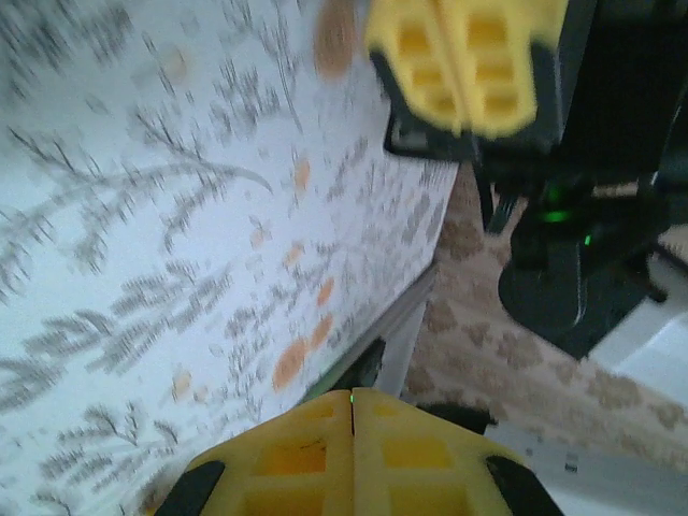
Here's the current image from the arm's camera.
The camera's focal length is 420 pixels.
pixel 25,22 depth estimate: 93 millimeters
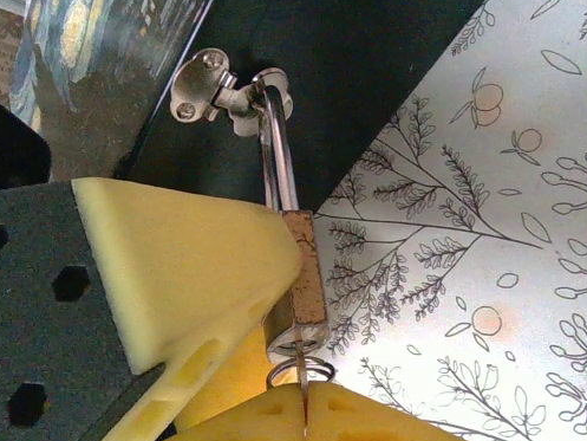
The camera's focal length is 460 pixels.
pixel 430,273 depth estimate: 154 millimeters
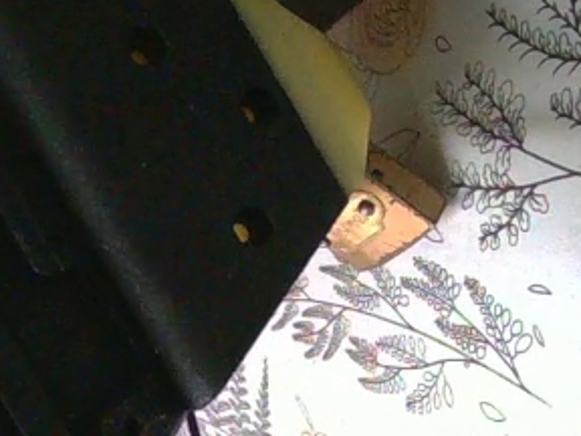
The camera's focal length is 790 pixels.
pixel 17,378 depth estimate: 93 millimeters
